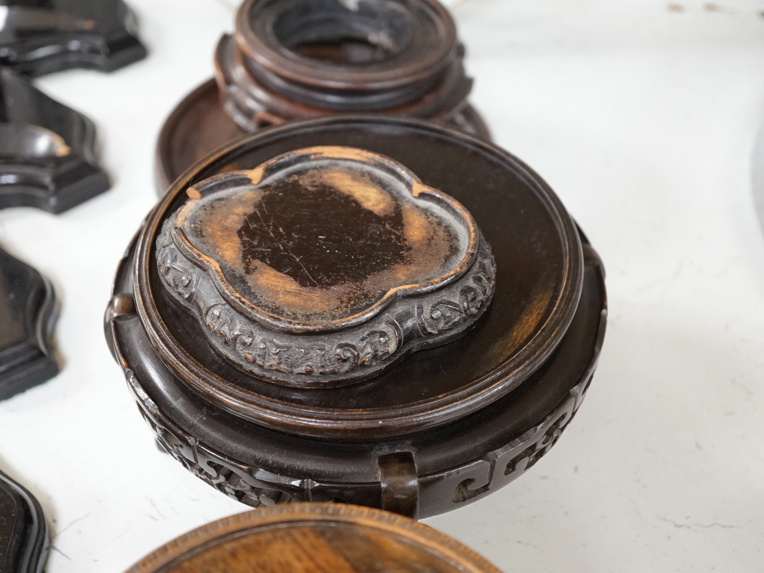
(1) Camera distance of the carved dark wood stand at column 357, row 316?
A. 0.329 m
B. 0.464 m
Solution: B
(2) What's the length of the vector from the carved dark wood stand at column 357, row 316 to the ring-shaped stand top at column 399, row 390?
A. 0.034 m
B. 0.021 m
Solution: A
(3) What distance is there between the spot at pixel column 496, row 294 and the spot at pixel column 294, row 271?
A. 0.087 m
B. 0.055 m
Solution: A
(4) Tell me how far it is between the spot at pixel column 350, row 455 and the spot at pixel column 412, row 403.
A. 0.032 m
B. 0.016 m
Solution: A
(5) What depth does the camera see the ring-shaped stand top at column 399, row 390 at?
A. 0.145 m
B. 0.318 m
C. 0.215 m
D. 0.470 m
Solution: D
(6) I want to know how far the spot at pixel column 412, row 403 is from the camera.
A. 0.459 m
B. 0.676 m
Solution: A
(7) What's the depth of the spot at pixel column 294, row 271 in this frame?
A. 0.484 m
B. 0.130 m
C. 0.251 m
Solution: A
(8) For this image, determine the depth of the spot at pixel column 350, row 455.
A. 0.253 m
B. 1.541 m
C. 0.462 m
D. 0.844 m
Solution: C
